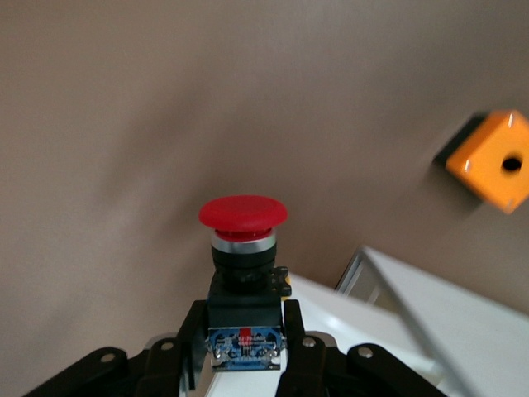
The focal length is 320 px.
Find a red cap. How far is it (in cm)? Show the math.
Location: (241, 218)
Edge pixels: (199, 217), (286, 217)
Apparent span = 286 − 199 = 87 px
True span ≈ 3.7 cm
Distance from the camera = focal length × true span / apparent span = 320 × 3.7 / 87 = 13.6 cm
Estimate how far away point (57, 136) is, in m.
0.39
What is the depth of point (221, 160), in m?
0.39
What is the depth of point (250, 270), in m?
0.13
